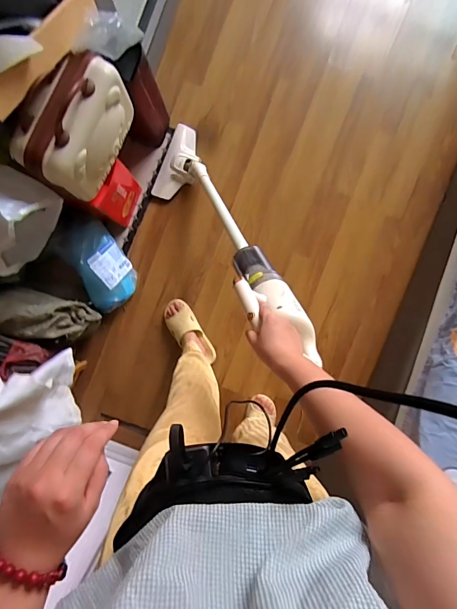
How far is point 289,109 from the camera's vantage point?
4.301 ft

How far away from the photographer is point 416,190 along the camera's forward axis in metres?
1.292

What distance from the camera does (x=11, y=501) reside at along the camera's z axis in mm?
304

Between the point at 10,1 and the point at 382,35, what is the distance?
3.806ft

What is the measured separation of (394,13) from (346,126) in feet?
1.324

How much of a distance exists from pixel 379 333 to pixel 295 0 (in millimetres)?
1210

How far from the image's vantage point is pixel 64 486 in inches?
11.76

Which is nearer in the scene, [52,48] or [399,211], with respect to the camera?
[52,48]

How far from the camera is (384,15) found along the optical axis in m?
1.288

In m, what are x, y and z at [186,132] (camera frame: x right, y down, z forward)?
(-0.148, -0.604, 1.312)

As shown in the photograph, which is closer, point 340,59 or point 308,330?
point 308,330

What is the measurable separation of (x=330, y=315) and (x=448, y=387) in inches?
18.82

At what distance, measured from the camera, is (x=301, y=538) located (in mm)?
328

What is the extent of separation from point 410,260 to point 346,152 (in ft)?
1.455

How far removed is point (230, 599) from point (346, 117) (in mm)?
1424

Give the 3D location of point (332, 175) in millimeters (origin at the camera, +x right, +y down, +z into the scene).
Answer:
(370, -459, 1330)

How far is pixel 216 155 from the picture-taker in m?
1.310

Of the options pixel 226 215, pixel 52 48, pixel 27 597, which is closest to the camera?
pixel 27 597

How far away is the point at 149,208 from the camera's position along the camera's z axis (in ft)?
4.395

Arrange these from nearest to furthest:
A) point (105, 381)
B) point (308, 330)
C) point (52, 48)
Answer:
point (308, 330)
point (52, 48)
point (105, 381)

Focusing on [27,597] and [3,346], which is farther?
[3,346]

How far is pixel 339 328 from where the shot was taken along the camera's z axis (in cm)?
131.6

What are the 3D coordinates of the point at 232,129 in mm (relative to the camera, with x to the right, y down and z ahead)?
(16, -618, 1312)
